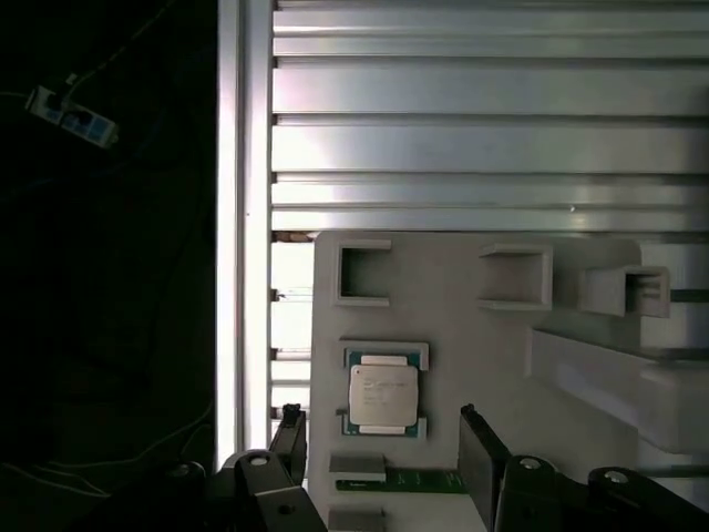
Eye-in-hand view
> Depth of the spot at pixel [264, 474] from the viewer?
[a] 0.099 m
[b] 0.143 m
a
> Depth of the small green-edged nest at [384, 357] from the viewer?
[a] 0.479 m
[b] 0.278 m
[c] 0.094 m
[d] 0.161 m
b
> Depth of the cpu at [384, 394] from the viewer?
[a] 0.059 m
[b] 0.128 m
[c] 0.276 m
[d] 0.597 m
c
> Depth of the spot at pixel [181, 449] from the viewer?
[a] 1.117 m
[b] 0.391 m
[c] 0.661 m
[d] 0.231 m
a
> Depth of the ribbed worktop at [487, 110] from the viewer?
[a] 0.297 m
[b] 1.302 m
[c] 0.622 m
a
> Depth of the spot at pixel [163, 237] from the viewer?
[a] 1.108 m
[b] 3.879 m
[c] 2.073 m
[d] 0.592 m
a
